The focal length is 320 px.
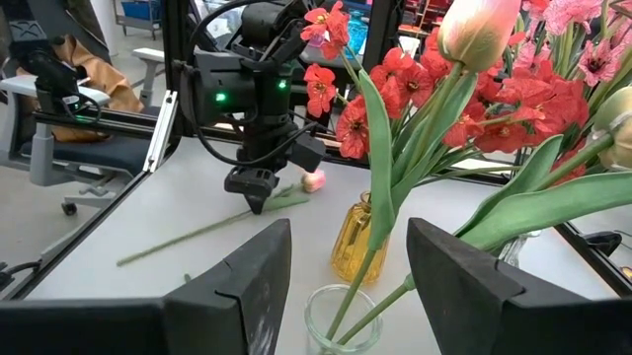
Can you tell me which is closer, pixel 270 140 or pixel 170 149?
pixel 270 140

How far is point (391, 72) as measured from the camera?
0.768ft

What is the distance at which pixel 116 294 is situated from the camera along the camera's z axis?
1.086ft

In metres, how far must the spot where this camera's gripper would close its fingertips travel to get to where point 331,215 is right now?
0.396

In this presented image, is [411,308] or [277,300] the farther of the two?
[411,308]

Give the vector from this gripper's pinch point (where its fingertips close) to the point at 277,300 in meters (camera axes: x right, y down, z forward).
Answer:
(-0.022, 0.013, -0.026)

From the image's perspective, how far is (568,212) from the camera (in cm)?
12.7

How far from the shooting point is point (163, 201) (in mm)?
468

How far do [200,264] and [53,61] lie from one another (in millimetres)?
497

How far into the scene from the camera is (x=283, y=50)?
33.9 cm

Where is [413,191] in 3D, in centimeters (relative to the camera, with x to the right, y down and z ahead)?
(17.7, 2.4, 60.7)

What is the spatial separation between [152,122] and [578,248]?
824mm

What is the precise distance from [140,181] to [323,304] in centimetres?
42.0

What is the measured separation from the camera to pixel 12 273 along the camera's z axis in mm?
309

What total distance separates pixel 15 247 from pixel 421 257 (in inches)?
74.12

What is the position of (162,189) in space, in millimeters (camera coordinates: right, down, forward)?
(-244, 17, 492)

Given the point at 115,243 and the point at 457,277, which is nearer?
the point at 457,277

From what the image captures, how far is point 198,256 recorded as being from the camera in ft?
1.289

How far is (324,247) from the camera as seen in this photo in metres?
0.442

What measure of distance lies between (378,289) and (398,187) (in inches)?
9.74

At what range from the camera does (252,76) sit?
35.2 centimetres

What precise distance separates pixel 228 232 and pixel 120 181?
3.215ft

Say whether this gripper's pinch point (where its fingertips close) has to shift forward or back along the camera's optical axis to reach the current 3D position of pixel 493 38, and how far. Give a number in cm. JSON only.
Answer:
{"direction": "forward", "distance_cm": 3.5}

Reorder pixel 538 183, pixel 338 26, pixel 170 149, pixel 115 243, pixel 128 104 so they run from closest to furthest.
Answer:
pixel 538 183, pixel 338 26, pixel 115 243, pixel 170 149, pixel 128 104

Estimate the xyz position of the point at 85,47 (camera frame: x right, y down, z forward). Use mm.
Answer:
(-940, -526, 1263)

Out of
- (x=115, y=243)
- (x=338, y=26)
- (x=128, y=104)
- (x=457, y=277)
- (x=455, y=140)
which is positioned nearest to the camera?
(x=457, y=277)

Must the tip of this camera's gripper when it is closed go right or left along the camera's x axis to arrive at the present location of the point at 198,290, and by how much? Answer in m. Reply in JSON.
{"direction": "left", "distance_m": 0.034}
